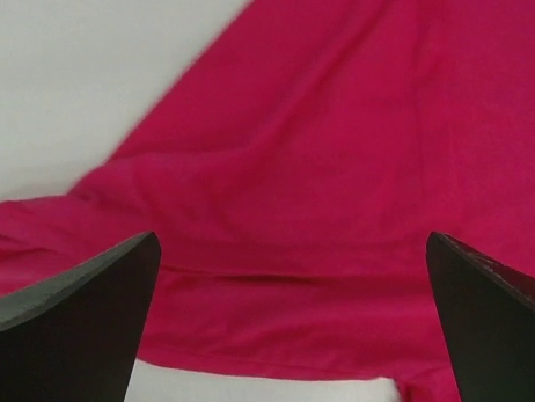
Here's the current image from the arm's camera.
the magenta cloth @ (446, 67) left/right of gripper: Right.
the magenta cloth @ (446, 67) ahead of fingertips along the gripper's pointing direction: 0.185 m.
